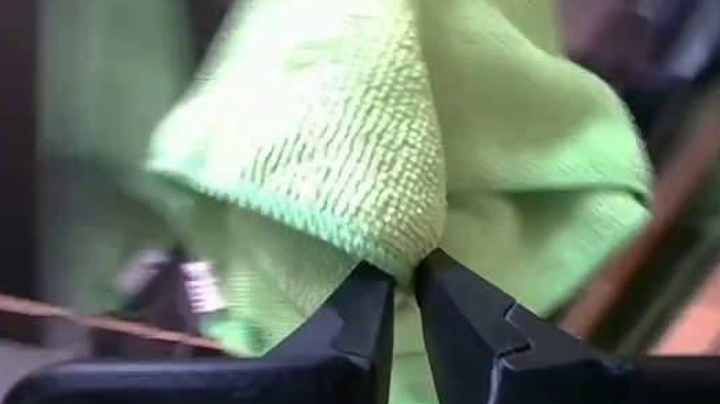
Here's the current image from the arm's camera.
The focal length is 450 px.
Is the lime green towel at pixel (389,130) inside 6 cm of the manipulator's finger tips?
Yes
